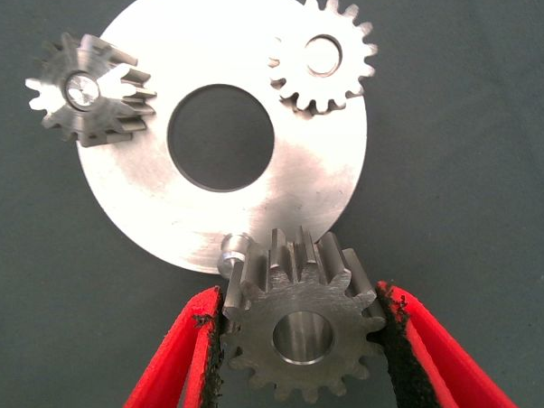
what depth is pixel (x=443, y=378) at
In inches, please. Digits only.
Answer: 2.8
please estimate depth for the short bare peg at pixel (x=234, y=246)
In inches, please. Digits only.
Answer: 6.5
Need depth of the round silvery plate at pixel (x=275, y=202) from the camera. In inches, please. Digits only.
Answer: 6.7
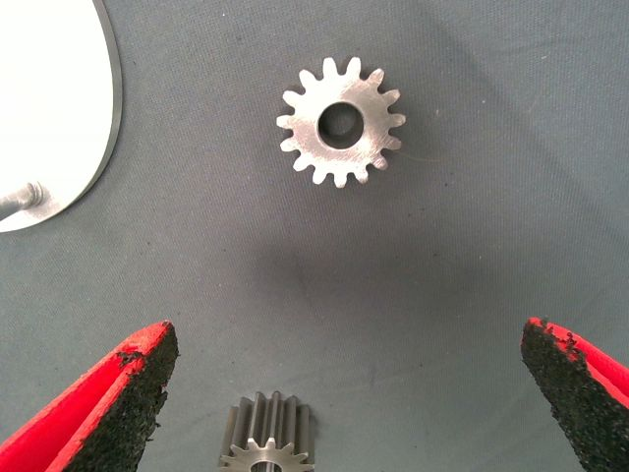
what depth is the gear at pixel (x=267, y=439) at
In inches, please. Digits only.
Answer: 6.9
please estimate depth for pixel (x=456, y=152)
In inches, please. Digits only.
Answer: 5.8
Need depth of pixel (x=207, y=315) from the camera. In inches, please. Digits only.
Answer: 7.2
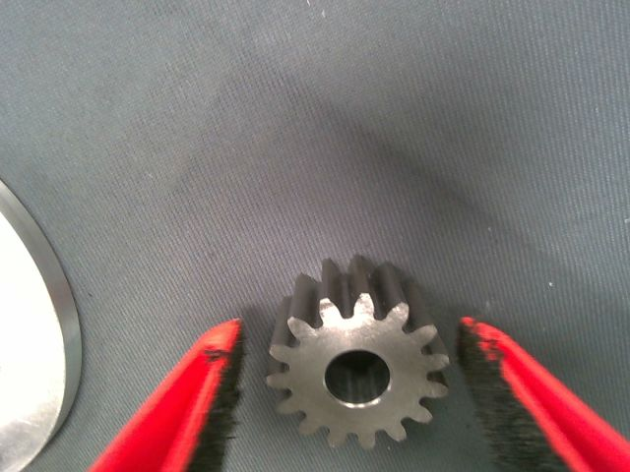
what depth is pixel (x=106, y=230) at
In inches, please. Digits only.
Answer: 3.9
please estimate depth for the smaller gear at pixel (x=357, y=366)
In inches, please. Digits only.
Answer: 3.8
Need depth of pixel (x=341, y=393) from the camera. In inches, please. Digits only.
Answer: 3.4
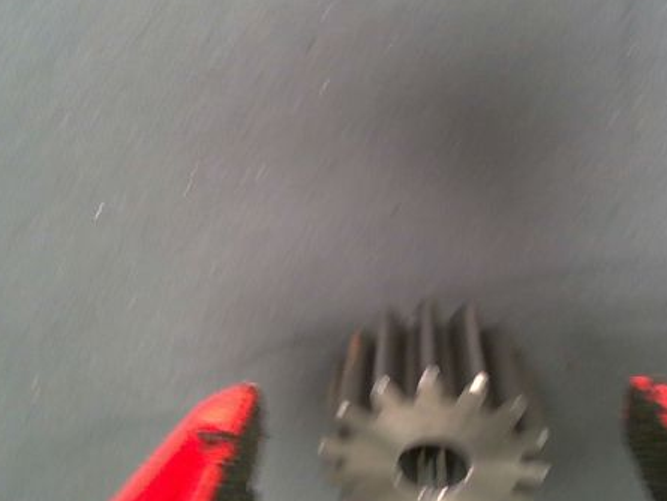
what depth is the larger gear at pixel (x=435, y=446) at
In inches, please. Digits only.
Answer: 4.0
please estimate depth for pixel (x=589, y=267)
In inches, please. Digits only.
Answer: 5.0
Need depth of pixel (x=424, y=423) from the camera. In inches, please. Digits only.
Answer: 3.8
